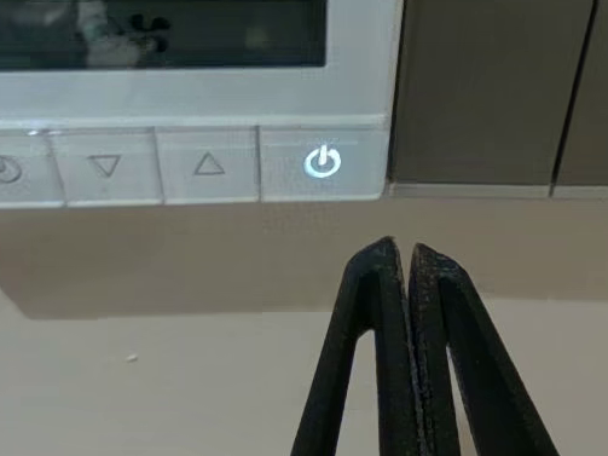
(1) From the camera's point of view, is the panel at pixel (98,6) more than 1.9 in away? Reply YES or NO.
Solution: YES
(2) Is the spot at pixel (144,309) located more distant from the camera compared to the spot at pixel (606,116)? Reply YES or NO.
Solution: YES
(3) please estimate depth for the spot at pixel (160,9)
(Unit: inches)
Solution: 4.5 in
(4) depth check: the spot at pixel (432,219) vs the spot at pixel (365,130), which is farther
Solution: The spot at pixel (432,219)
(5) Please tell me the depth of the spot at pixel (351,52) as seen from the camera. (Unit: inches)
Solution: 4.7 in
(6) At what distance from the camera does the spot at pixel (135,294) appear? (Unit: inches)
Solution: 6.8 in
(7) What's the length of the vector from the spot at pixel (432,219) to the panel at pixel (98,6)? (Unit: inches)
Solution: 3.1 in
